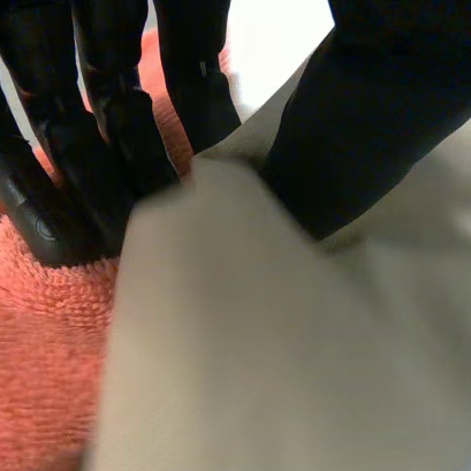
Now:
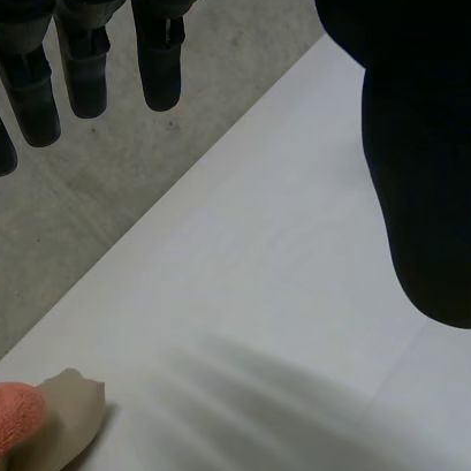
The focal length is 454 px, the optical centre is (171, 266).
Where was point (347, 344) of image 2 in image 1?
out of view
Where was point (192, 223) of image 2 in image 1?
out of view
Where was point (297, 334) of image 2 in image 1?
out of view
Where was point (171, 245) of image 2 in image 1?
out of view
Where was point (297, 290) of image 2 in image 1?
out of view
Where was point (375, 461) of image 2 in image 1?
out of view
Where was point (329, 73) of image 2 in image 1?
out of view
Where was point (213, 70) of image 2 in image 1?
out of view
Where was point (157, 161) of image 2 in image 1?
out of view
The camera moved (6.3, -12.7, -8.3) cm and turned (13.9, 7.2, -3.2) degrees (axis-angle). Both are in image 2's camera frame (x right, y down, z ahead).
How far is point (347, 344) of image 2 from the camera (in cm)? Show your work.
Match in image 1: out of view, so can't triangulate
Depth ≈ 25.9 cm
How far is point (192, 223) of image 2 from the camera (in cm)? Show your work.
Match in image 1: out of view, so can't triangulate
Depth ≈ 55.6 cm
